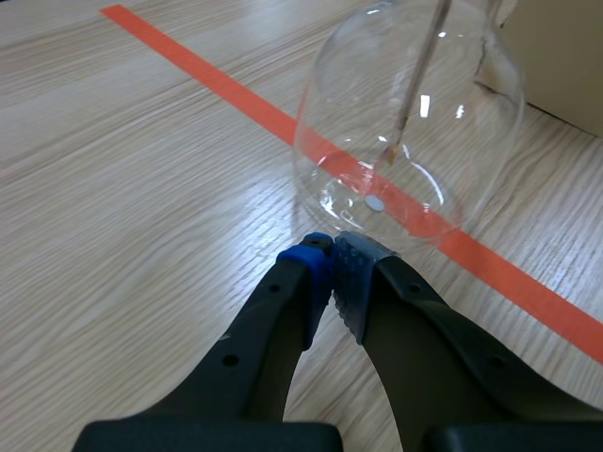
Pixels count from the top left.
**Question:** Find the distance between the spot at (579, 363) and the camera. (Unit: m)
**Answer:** Roughly 0.157 meters from the viewpoint.

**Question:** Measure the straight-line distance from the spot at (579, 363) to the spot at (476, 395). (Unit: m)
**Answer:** 0.119 meters

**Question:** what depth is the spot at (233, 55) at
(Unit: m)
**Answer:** About 0.280 meters.

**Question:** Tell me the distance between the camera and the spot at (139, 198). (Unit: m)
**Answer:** It's 0.195 meters away.

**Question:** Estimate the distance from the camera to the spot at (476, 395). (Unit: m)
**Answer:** Depth: 0.075 meters.

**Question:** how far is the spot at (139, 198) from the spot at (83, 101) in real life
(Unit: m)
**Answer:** 0.098 meters or so.

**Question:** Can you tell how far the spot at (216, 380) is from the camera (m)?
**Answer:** Its depth is about 0.075 meters.

